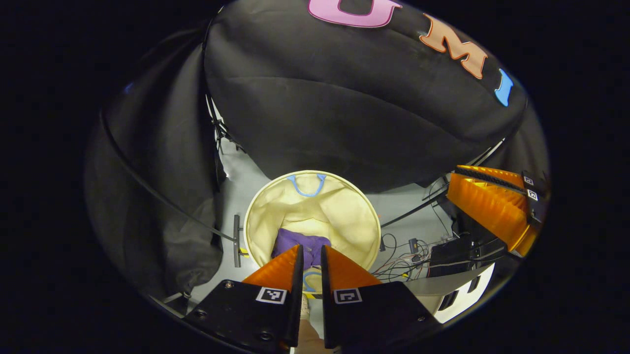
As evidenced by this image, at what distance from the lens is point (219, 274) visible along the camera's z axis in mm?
474

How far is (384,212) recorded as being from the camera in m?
0.641

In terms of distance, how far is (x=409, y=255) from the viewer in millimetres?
657
